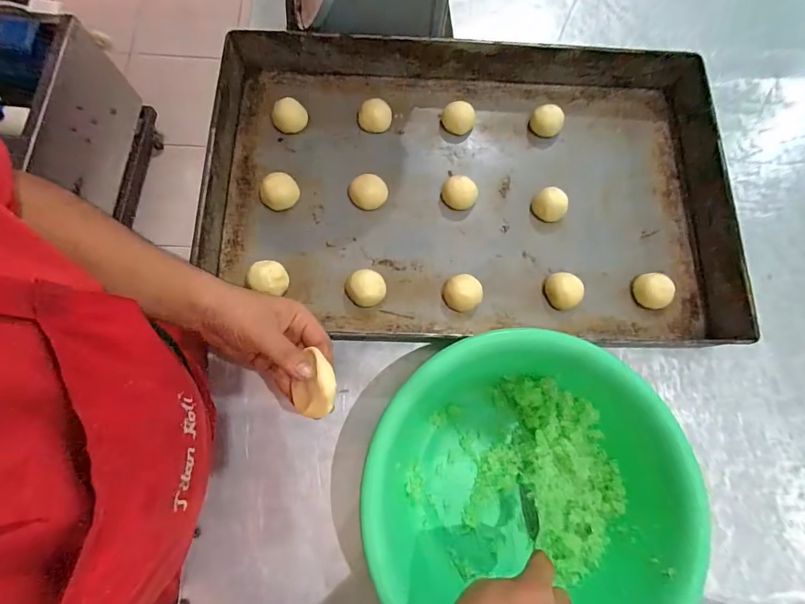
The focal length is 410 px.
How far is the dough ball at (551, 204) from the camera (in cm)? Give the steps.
Opposite edges: (530, 204), (568, 204)
Actual size ~ 5.3 cm
Size in pixels = 568 - 530 = 38 px
Depth = focal length * actual size / size in pixels = 410 * 5.3 / 38 = 57.2 cm
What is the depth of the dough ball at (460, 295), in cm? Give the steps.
Opposite edges: (441, 293), (483, 293)
Actual size ~ 5.3 cm
Size in pixels = 483 - 441 = 42 px
Depth = focal length * actual size / size in pixels = 410 * 5.3 / 42 = 51.7 cm
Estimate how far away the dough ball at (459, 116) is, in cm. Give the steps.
Opposite edges: (457, 100), (457, 136)
Actual size ~ 5.2 cm
Size in pixels = 136 - 100 = 36 px
Depth = focal length * actual size / size in pixels = 410 * 5.2 / 36 = 59.2 cm
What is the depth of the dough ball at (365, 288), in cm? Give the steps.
Opposite edges: (344, 288), (386, 288)
Actual size ~ 5.4 cm
Size in pixels = 386 - 344 = 42 px
Depth = focal length * actual size / size in pixels = 410 * 5.4 / 42 = 52.7 cm
